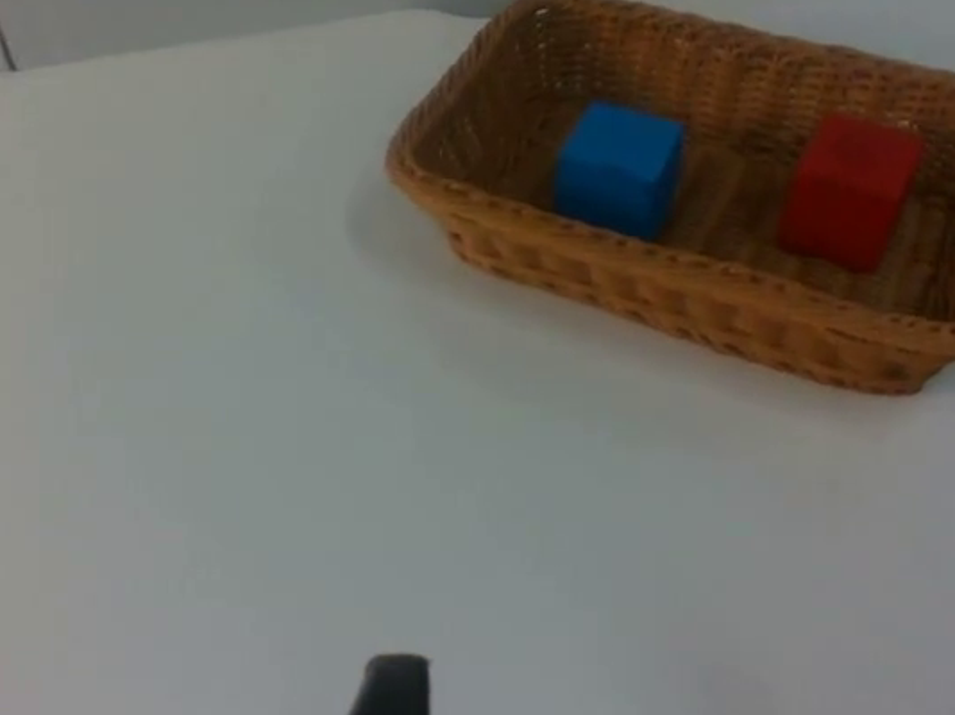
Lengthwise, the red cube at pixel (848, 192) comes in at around 6.8 cm.
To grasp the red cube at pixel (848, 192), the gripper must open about 4.8 cm.
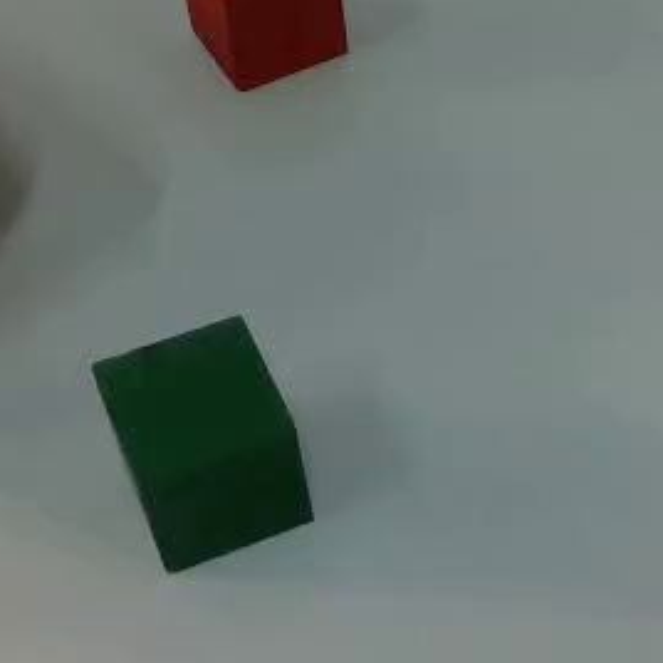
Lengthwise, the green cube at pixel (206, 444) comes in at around 6.8 cm.
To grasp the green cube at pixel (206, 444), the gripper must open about 4.8 cm.
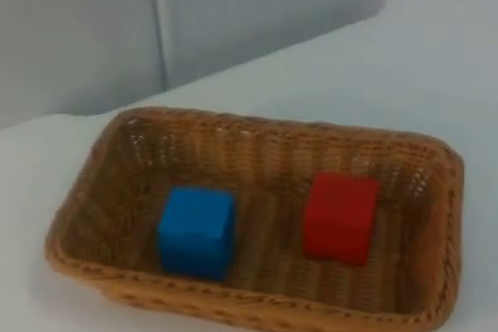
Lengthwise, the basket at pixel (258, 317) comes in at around 29.4 cm.
